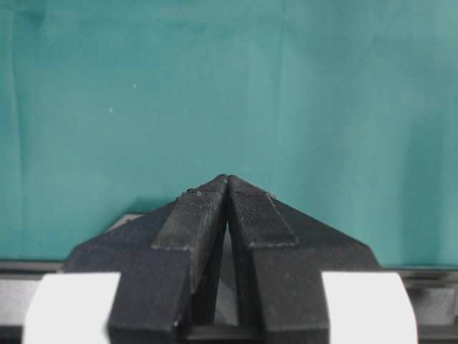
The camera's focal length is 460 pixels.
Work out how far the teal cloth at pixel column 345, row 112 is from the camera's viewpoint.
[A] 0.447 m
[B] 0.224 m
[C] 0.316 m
A

